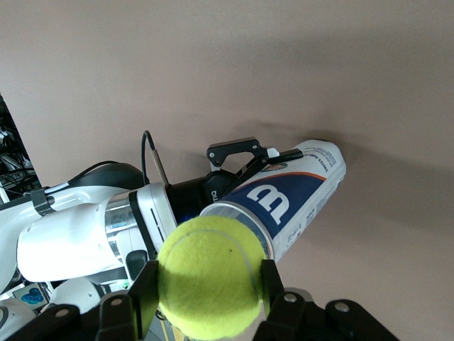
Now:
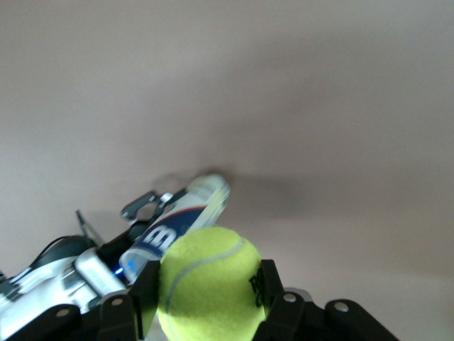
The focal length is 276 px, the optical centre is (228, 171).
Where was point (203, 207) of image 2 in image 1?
[322, 179]
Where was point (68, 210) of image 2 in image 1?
[120, 129]
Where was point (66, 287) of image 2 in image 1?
[107, 222]
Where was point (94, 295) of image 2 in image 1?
[141, 246]
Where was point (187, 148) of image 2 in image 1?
[309, 94]
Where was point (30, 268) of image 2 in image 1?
[68, 184]
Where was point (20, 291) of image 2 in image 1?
[52, 206]
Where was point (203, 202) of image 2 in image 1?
[324, 172]
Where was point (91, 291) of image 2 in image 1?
[139, 239]
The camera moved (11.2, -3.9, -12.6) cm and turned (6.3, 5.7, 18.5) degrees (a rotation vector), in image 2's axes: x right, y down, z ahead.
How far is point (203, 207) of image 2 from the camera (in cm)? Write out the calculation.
Same point in image 1: (322, 179)
Lens distortion: small
With the camera's turn undone = (322, 179) rotated by (-6.3, -5.7, -18.5) degrees = (295, 183)
Disparity in x = 295 - 203 = 92 px
Pixels from centre = 295 - 228 = 67 px
Depth = (focal length * move right - pixels from centre * move ahead) / disparity = (276 * 11.2 - 67 * (-12.6)) / 92 = (3091.2 - (-844.2)) / 92 = 3935.4 / 92 = 42.8 cm
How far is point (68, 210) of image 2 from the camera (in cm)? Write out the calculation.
Same point in image 1: (120, 129)
Lens distortion: small
With the camera's turn undone = (120, 129) rotated by (-6.3, -5.7, -18.5) degrees = (85, 200)
Disparity in x = 85 - 68 = 17 px
Pixels from centre = 85 - 228 = -143 px
Depth = (focal length * move right - pixels from centre * move ahead) / disparity = (276 * 11.2 - (-143) * (-12.6)) / 17 = (3091.2 - 1801.8) / 17 = 1289.4 / 17 = 75.8 cm
